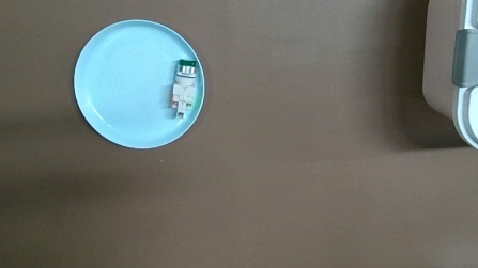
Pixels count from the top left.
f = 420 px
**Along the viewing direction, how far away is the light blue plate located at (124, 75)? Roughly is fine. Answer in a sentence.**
Seen from the camera, the light blue plate located at (124, 75) lies at a depth of 23 inches.

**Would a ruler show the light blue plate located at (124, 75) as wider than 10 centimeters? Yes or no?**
yes

